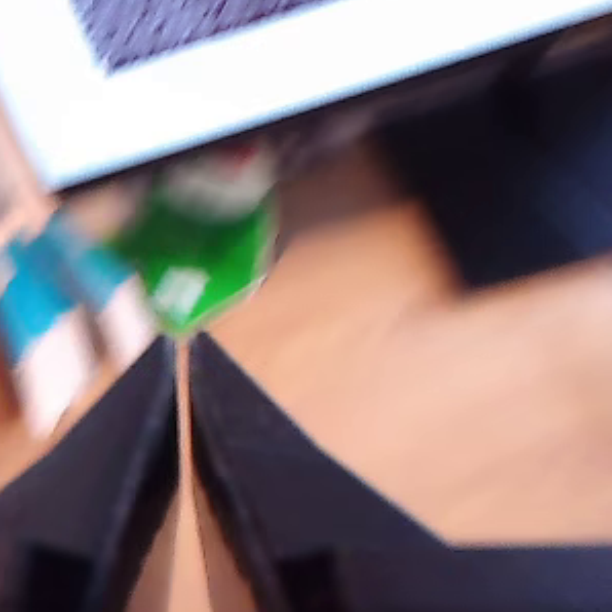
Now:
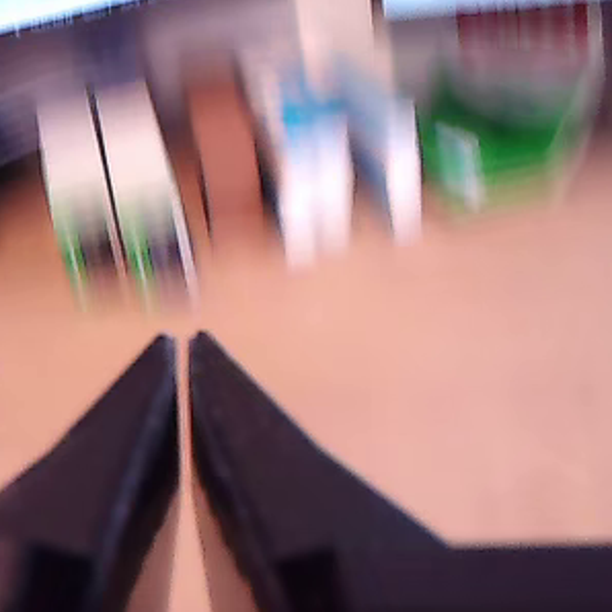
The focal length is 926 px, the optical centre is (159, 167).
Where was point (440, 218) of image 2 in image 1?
hidden
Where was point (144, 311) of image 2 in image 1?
out of view
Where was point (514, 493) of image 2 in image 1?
out of view
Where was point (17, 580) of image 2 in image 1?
on the gripper
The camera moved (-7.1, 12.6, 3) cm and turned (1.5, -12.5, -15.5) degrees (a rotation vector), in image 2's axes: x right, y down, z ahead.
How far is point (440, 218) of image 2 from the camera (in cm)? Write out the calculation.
In image 1: hidden, so can't triangulate
Depth ≈ 47.6 cm
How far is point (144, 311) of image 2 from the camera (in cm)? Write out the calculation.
In image 1: out of view, so can't triangulate
Depth ≈ 45.0 cm
